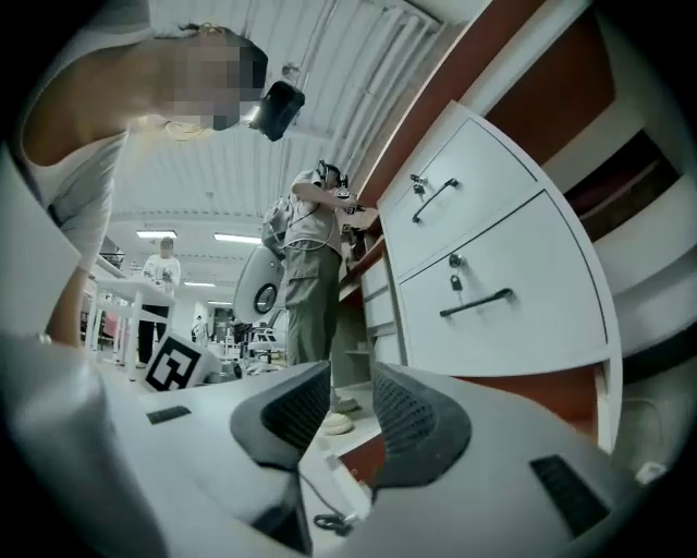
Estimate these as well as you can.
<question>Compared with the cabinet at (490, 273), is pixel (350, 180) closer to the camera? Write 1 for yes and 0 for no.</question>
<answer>0</answer>
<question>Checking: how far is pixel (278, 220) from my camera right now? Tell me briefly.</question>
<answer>Estimated at 0.83 m.</answer>
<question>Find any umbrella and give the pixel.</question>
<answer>I'd need a view that shows the umbrella, and this one doesn't.</answer>
